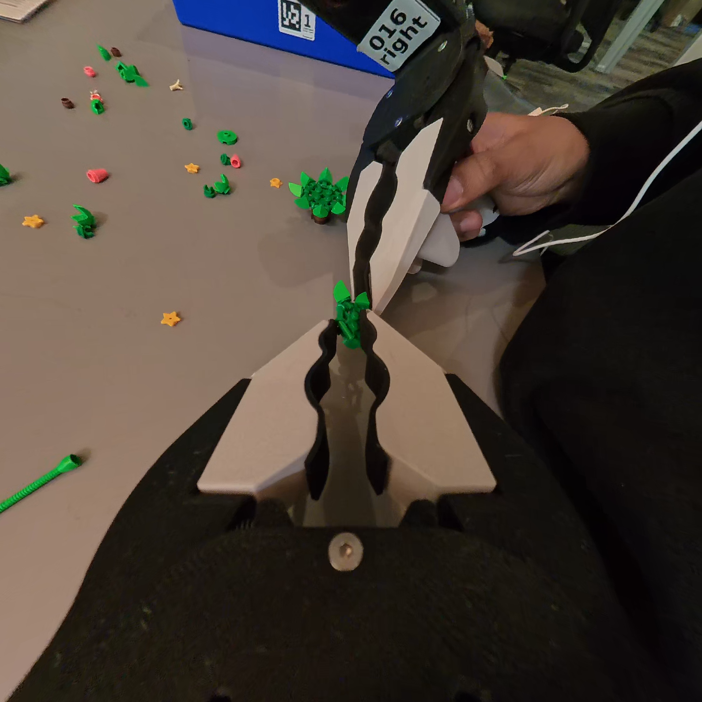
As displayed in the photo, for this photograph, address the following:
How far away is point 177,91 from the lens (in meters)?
0.280

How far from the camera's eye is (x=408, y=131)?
17.1 centimetres

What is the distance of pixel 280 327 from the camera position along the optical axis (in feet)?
0.617

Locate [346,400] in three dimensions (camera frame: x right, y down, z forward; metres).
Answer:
(-0.002, 0.029, 0.174)

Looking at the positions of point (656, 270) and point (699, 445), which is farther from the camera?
point (656, 270)

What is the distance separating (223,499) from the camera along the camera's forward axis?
0.062 meters

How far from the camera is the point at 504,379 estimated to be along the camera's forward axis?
18.4cm

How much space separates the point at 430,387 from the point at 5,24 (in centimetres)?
51.2

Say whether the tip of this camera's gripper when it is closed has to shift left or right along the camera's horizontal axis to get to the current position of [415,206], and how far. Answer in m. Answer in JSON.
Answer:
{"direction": "right", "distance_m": 0.032}

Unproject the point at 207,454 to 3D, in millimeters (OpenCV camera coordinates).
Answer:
(-34, 25, 71)

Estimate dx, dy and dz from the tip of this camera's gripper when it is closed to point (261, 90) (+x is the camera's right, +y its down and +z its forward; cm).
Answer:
(-9.2, -25.6, 15.3)

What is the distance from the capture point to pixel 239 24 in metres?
0.333

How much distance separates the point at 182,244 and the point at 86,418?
122 mm

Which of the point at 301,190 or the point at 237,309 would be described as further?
the point at 301,190

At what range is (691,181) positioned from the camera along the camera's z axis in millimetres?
149

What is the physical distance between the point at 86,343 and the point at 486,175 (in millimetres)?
240

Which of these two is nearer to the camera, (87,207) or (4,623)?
(4,623)

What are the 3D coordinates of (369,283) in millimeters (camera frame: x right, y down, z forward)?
(10, -36, 156)

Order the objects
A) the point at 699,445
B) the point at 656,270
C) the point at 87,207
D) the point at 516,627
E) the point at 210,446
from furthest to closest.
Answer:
the point at 87,207
the point at 656,270
the point at 699,445
the point at 210,446
the point at 516,627

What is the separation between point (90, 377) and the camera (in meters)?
0.155

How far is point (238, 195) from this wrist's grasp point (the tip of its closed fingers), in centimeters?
16.3

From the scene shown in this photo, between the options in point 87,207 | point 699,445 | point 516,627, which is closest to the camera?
point 516,627

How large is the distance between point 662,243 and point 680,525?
0.129m

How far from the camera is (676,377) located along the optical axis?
0.121 metres

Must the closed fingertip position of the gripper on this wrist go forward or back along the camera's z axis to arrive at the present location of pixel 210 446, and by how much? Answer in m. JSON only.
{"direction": "back", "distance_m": 0.080}

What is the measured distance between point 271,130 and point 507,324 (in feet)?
0.907

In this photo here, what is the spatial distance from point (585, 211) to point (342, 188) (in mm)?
186
